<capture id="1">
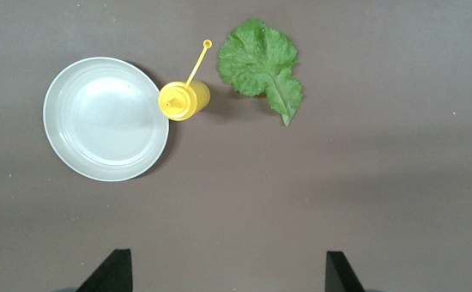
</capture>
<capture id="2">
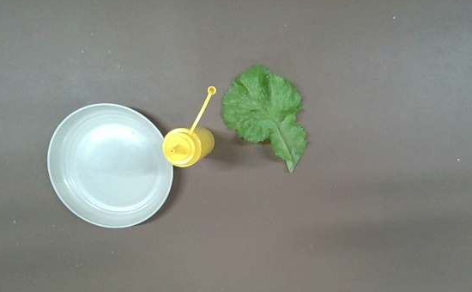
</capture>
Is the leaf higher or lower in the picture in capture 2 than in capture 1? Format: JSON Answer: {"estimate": "lower"}
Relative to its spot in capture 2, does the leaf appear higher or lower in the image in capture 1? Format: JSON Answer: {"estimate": "higher"}
